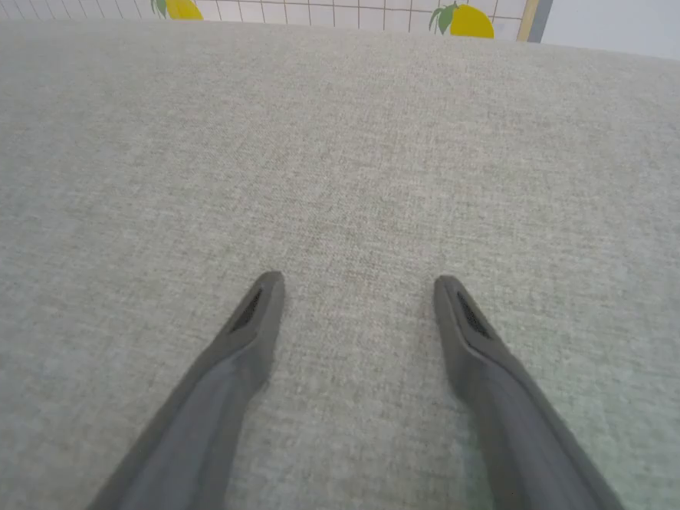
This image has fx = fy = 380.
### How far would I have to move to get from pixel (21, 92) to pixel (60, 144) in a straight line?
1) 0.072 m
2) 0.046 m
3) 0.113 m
1) 0.072 m

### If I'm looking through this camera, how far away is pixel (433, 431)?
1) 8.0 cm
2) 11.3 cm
1) 8.0 cm

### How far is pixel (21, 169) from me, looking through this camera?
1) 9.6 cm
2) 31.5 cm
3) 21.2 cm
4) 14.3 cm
4) 14.3 cm

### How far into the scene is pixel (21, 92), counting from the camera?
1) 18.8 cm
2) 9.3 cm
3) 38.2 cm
1) 18.8 cm

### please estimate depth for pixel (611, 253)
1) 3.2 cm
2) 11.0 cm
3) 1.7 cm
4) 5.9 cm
2) 11.0 cm

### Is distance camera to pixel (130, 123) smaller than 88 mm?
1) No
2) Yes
1) No

